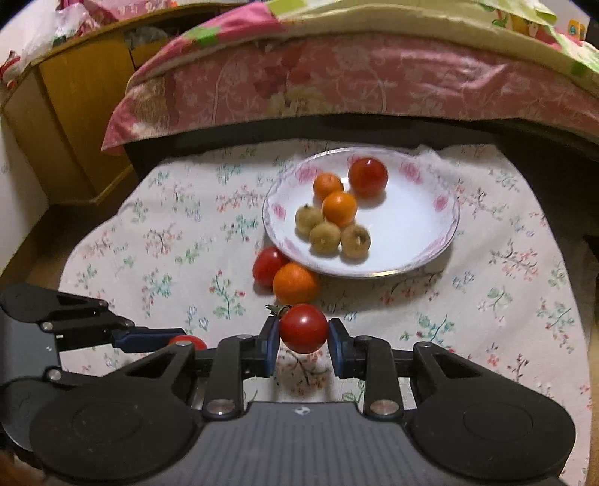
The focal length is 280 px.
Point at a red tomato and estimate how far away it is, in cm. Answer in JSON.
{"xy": [369, 176], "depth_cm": 26.2}
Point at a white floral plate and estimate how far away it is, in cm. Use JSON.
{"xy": [410, 221], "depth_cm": 25.1}
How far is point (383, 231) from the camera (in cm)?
25.1
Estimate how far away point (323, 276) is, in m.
0.238
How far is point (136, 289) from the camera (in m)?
0.256
